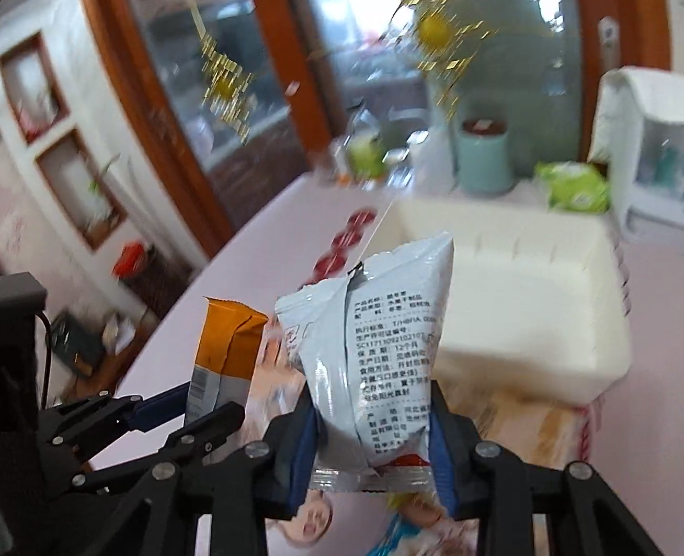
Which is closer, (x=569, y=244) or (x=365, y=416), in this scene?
(x=365, y=416)

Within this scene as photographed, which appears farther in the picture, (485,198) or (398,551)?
(485,198)

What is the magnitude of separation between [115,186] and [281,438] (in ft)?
5.590

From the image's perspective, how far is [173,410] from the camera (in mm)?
163

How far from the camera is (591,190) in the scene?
42.8 cm

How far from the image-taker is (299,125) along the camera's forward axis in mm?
765

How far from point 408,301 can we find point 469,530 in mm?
261

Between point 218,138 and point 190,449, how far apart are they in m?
1.675

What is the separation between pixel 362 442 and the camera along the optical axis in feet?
0.332

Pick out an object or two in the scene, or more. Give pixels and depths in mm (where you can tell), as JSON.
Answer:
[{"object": "white appliance", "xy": [679, 175]}, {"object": "white snack bag", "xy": [375, 342], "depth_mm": 111}, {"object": "white rectangular bin", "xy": [537, 348], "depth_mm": 323}]

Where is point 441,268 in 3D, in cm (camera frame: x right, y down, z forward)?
(4.0, -0.4, 12.5)

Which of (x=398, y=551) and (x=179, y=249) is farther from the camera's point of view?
(x=179, y=249)

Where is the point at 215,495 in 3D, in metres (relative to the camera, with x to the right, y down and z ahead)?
(-0.030, 0.048, 0.056)

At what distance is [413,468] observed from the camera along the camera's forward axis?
10.7 cm

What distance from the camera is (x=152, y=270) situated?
1328 millimetres

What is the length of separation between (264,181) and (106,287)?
105.6 centimetres

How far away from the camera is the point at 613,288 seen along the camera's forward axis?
260mm

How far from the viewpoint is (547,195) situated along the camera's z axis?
18.72 inches
